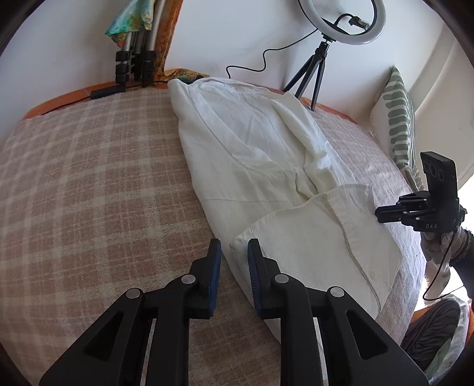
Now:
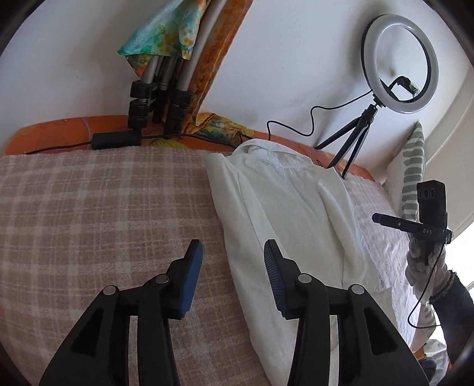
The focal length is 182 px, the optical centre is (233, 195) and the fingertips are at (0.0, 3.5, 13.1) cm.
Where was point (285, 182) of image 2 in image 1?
[239, 100]
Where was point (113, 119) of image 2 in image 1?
[105, 84]
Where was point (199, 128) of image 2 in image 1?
[169, 78]
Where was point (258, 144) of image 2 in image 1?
[215, 79]
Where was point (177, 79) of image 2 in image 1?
[145, 44]
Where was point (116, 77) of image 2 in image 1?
[104, 54]
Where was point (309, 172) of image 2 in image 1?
[264, 96]
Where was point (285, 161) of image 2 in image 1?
[241, 90]
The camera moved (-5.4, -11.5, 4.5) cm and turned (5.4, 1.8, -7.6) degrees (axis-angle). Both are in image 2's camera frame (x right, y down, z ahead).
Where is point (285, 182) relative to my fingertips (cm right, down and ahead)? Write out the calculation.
Match in image 1: (239, 100)
Lens distortion: too large to triangulate
Depth ≈ 23.9 cm
Right of the camera ≈ 7.1 cm
Down from the camera ≈ -1.8 cm
From the fingertips = (right, down, depth) − fingertips = (7.1, -1.8, 23.9) − (0.0, 3.5, 13.1) = (7.1, -5.3, 10.8) cm
Would closing now pinch that exact spot? no
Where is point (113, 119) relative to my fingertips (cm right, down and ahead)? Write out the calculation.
Match in image 1: (105, 84)
Lens distortion: too large to triangulate
Depth ≈ 20.7 cm
Right of the camera ≈ -17.8 cm
Down from the camera ≈ -11.2 cm
From the fingertips = (right, down, depth) − fingertips = (-17.8, -11.2, 20.7) − (0.0, 3.5, 13.1) = (-17.8, -14.7, 7.6) cm
Would closing now pinch that exact spot? no
